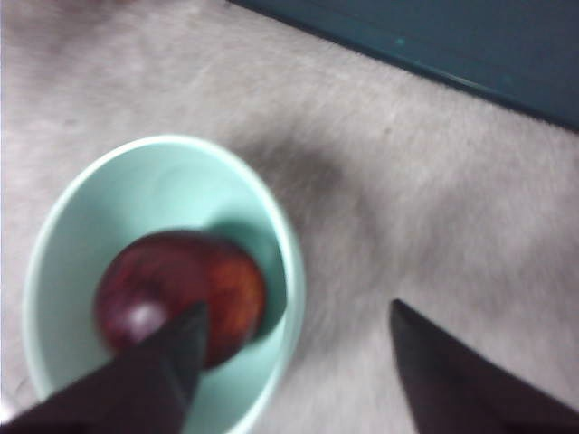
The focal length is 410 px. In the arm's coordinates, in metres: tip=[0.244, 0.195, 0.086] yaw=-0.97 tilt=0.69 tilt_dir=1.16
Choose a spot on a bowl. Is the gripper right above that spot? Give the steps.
Bowl: at (291, 262)
Where the gripper would land: (354, 309)
Offset right in the image ≈ -0.008 m
Offset up in the image ≈ 0.016 m
Image right, in the arm's axes = (cos(yaw), sin(yaw)) = (cos(-0.97), sin(-0.97)) = (0.565, -0.825)
Image up, in the arm's axes = (-sin(yaw), cos(yaw)) = (0.825, 0.565)
Move = offset right × image right + offset up × image up = -0.008 × (0.565, -0.825) + 0.016 × (0.825, 0.565) = (0.009, 0.016) m
Goal = tip + move = (0.244, 0.195) + (0.009, 0.016) = (0.253, 0.211) m
Length of the move = √(0.009² + 0.016²) = 0.018 m
Lined up (within 0.02 m)? 0.018 < 0.02, so yes
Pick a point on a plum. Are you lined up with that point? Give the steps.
Plum: at (176, 293)
Where the gripper would land: (354, 309)
Offset right in the image ≈ -0.048 m
Offset up in the image ≈ 0.006 m
Image right, in the arm's axes = (cos(yaw), sin(yaw)) = (cos(-0.97), sin(-0.97)) = (0.565, -0.825)
Image up, in the arm's axes = (-sin(yaw), cos(yaw)) = (0.825, 0.565)
Move = offset right × image right + offset up × image up = -0.048 × (0.565, -0.825) + 0.006 × (0.825, 0.565) = (-0.022, 0.043) m
Goal = tip + move = (0.244, 0.195) + (-0.022, 0.043) = (0.222, 0.238) m
Length of the move = √((-0.022)² + 0.043²) = 0.048 m
Lined up (within 0.02 m)? 0.048 ≥ 0.02, so no
